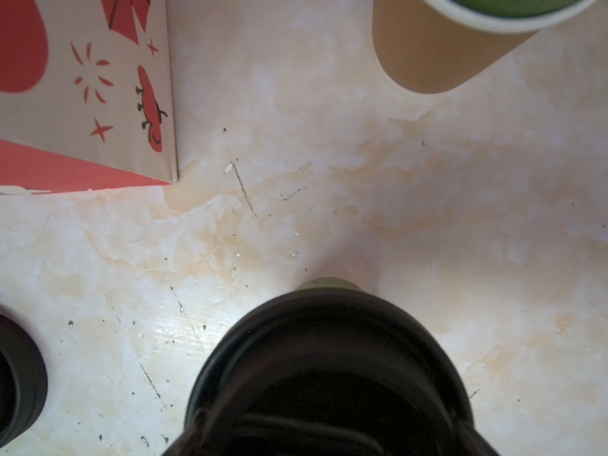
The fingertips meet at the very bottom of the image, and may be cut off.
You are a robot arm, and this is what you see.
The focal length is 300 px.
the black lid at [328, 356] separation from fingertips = 0.032 m
